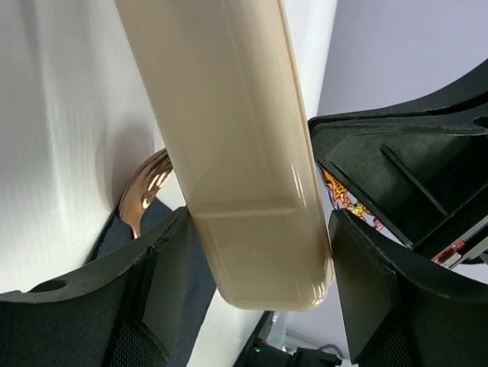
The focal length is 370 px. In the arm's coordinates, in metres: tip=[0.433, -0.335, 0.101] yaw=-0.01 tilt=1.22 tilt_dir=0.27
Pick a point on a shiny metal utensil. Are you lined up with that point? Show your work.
Shiny metal utensil: at (151, 174)
Where the gripper would land if it went straight down: (98, 172)
Offset right in the image ~ 0.014 m
Offset up in the image ~ -0.006 m
Image right, in the arm's axes = (cos(yaw), sin(yaw)) = (cos(-0.01), sin(-0.01)) = (1.000, -0.010)
Image up, in the arm's axes = (-sin(yaw), cos(yaw)) = (0.010, 1.000)
Move = offset right * image right + offset up * image up = 0.014 * (1.000, -0.010) + (-0.006) * (0.010, 1.000) = (0.014, -0.006) m
Target = tip + move = (0.433, -0.335) + (0.014, -0.006) = (0.447, -0.341) m
Length of the move = sqrt(0.014**2 + (-0.006)**2) = 0.015 m
Lined up (within 0.02 m)? 0.015 < 0.02, so yes
